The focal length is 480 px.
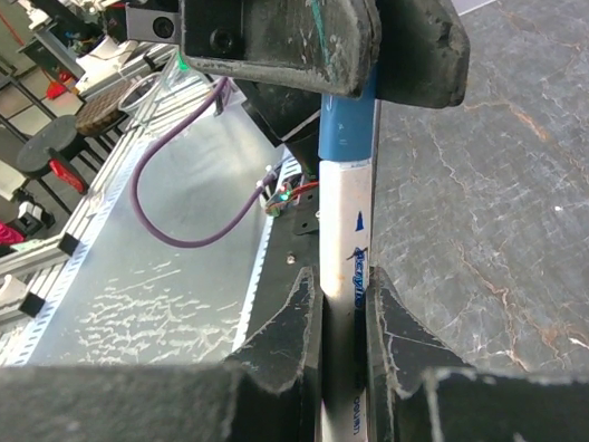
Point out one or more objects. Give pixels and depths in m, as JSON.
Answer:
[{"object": "pen", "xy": [343, 233], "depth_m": 0.113}]

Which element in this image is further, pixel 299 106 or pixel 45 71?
pixel 45 71

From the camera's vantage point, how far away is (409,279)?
38.4cm

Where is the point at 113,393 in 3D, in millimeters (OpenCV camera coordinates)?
(-12, 12, 35)

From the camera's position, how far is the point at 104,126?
5.788 feet

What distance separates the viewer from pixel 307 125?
0.477 meters

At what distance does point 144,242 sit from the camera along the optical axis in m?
0.672

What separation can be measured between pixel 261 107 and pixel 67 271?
1.482 ft

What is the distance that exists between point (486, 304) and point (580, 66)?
10.43 inches

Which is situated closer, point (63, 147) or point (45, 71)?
point (63, 147)

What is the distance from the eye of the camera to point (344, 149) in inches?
4.23

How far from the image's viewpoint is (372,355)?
0.263 feet

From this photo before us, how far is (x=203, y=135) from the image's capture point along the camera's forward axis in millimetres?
798

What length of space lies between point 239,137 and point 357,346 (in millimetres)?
660

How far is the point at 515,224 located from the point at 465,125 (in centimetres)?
14.6

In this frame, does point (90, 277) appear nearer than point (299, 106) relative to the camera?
No

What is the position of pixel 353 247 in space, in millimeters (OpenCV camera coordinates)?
(14, 6, 114)

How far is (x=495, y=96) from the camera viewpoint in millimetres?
468
